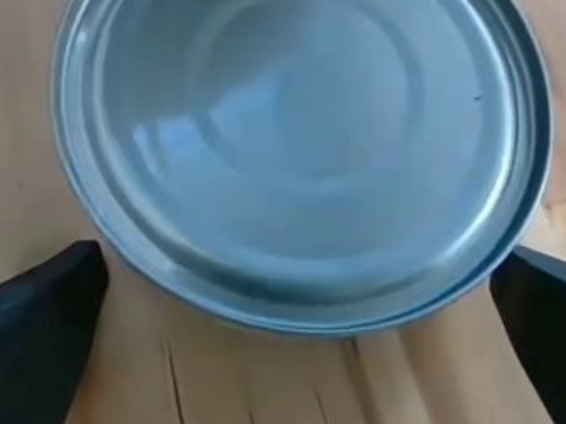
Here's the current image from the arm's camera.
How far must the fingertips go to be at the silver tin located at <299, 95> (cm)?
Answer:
3.6 cm
